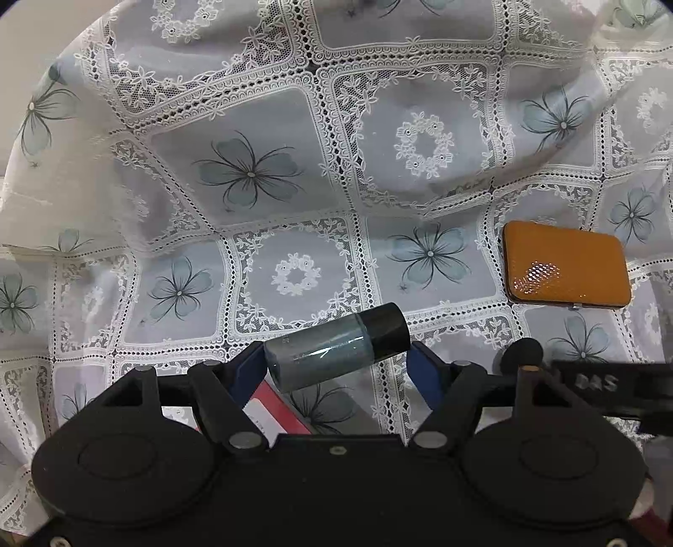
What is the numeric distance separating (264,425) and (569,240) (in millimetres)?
294

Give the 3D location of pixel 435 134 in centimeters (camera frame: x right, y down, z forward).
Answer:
(6.3, -9.2, 18.5)

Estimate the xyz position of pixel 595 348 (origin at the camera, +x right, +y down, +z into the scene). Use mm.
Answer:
(228, 66, 204)

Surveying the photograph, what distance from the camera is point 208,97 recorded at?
144 mm

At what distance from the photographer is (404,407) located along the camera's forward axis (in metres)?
0.210

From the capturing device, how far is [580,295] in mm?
219

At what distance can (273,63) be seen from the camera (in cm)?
14.5

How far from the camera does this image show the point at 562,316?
0.737 feet

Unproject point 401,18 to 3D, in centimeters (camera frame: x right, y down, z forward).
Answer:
(3.4, -13.8, 12.6)

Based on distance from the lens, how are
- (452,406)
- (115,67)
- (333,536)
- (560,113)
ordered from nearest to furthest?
1. (333,536)
2. (452,406)
3. (115,67)
4. (560,113)

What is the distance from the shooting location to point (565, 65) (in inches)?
5.55

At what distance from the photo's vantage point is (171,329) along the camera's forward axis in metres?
0.252

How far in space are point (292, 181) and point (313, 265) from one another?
91 mm

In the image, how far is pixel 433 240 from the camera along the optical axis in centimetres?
27.6

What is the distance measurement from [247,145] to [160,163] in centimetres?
6.5

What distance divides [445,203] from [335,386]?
0.163 m

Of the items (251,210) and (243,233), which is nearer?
(251,210)

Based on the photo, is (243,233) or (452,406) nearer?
(452,406)

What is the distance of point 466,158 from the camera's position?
197 mm

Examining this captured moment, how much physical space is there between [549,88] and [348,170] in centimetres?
16.5

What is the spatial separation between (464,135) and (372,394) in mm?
195

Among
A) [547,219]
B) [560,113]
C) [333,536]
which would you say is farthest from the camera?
[547,219]
